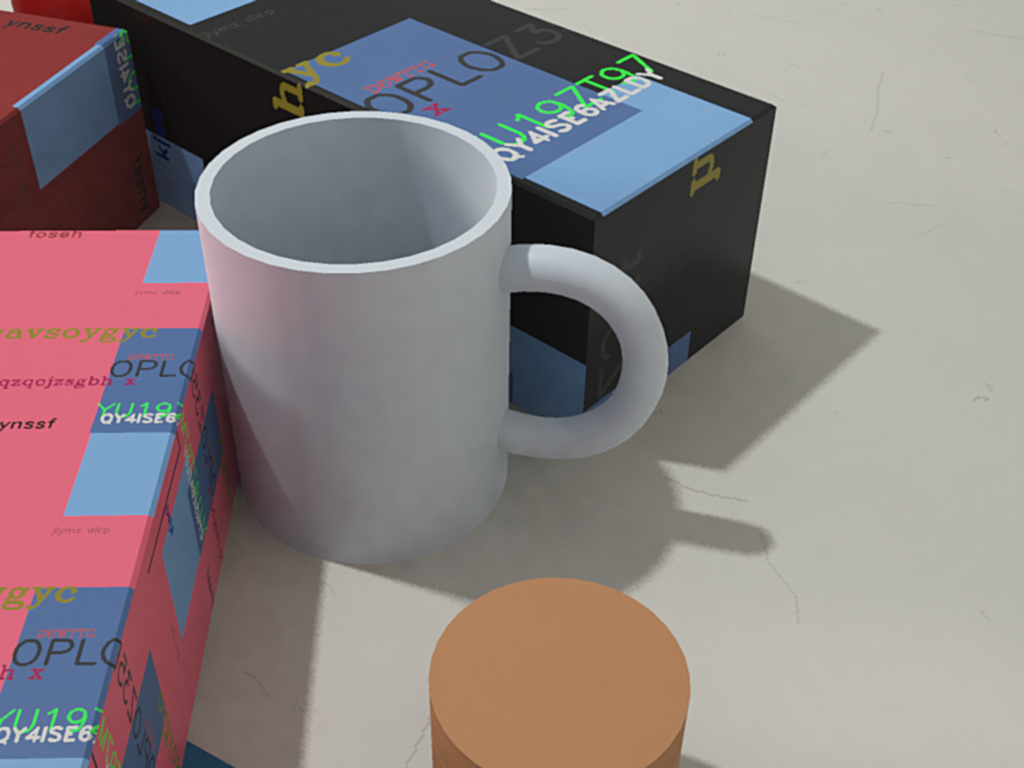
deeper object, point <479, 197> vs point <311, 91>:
point <311, 91>
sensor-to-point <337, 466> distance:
275 mm
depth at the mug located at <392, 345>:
255 mm
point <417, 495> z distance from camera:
284 mm
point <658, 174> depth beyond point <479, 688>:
83 mm
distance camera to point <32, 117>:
341 mm
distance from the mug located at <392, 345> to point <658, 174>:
84 mm
